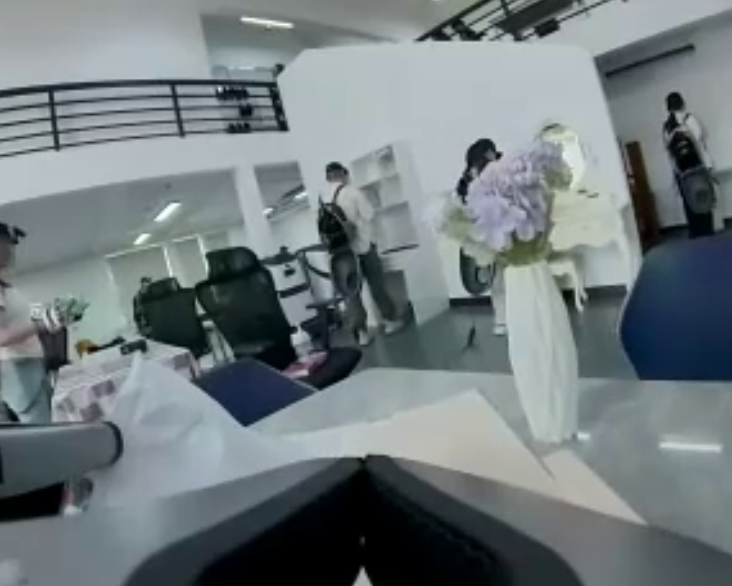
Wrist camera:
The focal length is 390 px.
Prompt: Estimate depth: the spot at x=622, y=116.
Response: approximately 376.7 centimetres

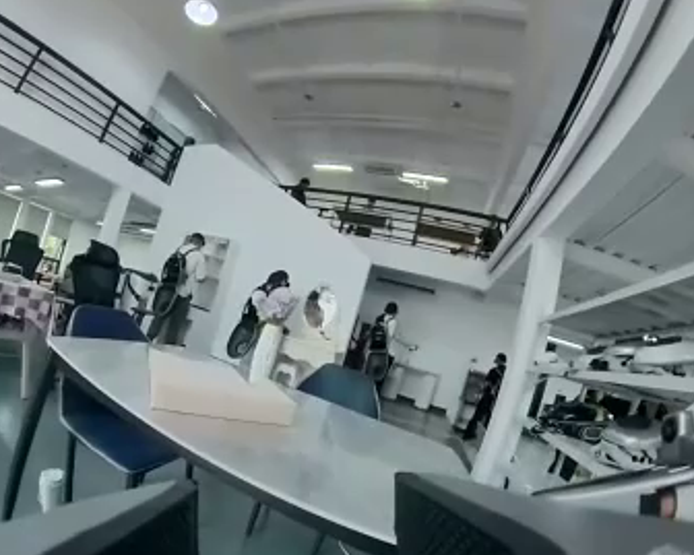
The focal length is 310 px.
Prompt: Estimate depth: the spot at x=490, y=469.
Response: approximately 240.9 centimetres

